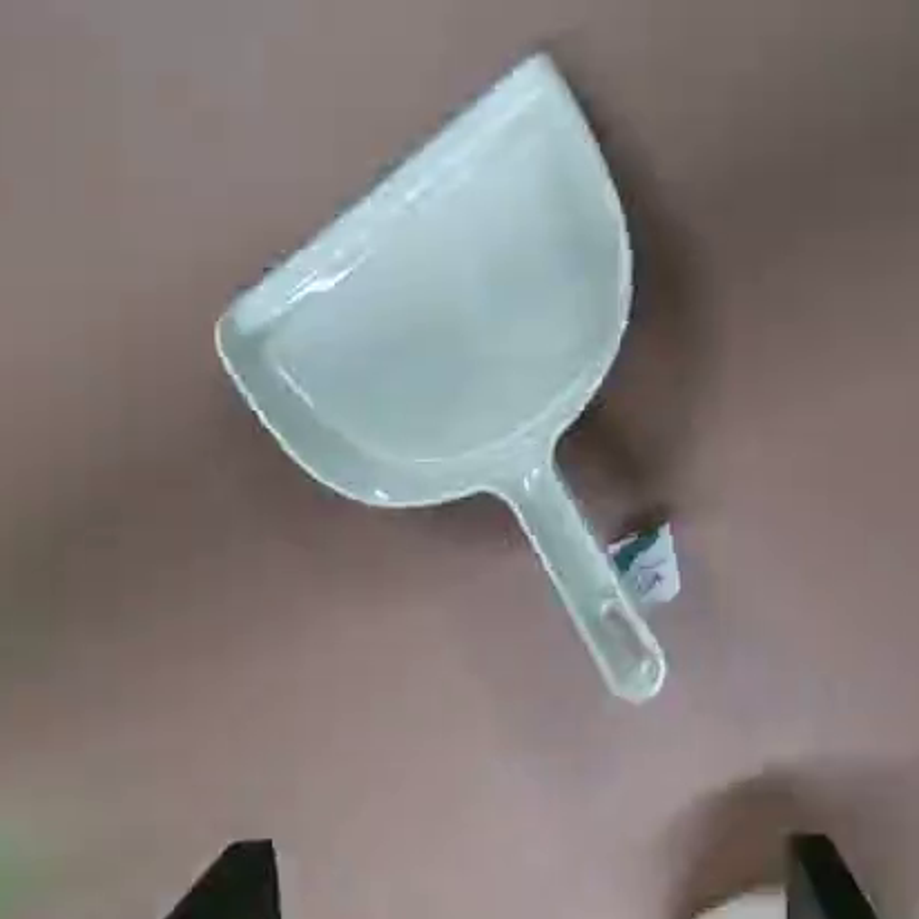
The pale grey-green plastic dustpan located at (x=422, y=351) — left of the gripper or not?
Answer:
yes
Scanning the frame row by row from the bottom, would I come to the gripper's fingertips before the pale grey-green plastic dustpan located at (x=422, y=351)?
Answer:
yes
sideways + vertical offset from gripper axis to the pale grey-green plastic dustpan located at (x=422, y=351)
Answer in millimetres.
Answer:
83mm left; 120mm up
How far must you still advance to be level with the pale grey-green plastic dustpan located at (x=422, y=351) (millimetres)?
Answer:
approximately 336mm
